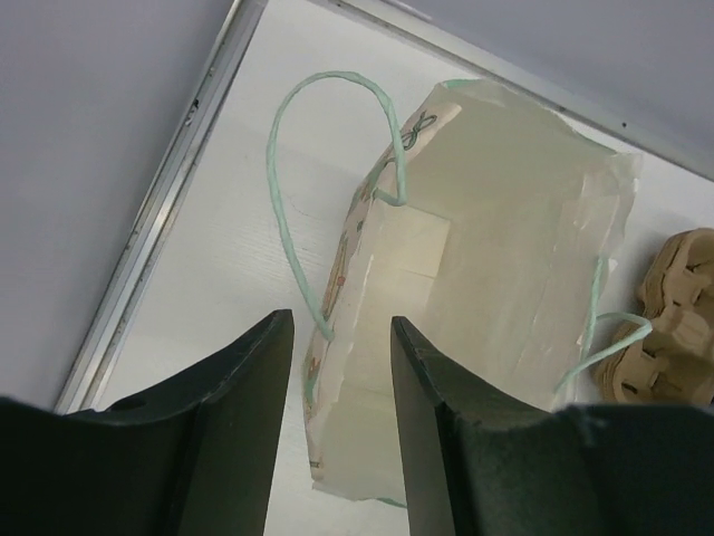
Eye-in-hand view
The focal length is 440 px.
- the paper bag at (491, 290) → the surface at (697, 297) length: 31.3 centimetres
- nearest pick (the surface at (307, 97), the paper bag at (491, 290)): the paper bag at (491, 290)
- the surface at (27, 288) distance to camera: 35.0 centimetres
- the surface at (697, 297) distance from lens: 48.6 centimetres
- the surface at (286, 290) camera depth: 46.9 centimetres
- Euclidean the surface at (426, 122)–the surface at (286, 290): 28.6 centimetres
